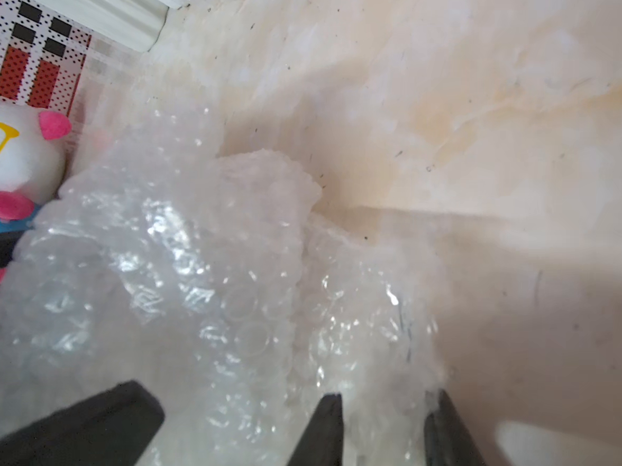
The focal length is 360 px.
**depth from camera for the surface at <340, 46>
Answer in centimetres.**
15.7

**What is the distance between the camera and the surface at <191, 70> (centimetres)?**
28.9

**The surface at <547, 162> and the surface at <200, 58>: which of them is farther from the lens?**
surface at <200, 58>

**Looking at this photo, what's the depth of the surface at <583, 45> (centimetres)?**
8.1

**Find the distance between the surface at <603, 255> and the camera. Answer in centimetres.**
7.2

